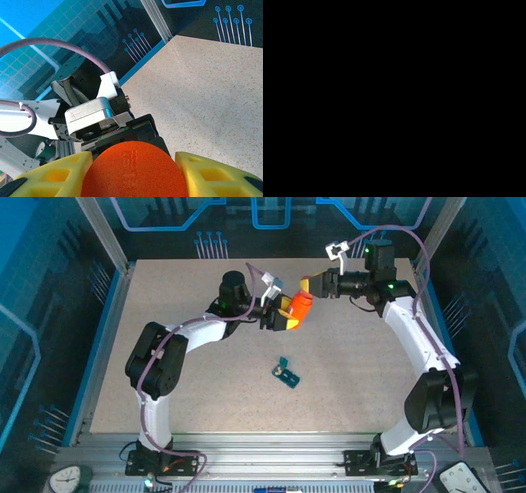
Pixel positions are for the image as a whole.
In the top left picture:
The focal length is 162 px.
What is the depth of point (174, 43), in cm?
74.6
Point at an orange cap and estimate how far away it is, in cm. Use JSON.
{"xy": [133, 170], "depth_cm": 7.3}
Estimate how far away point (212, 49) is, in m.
0.574
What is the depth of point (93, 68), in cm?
21.6
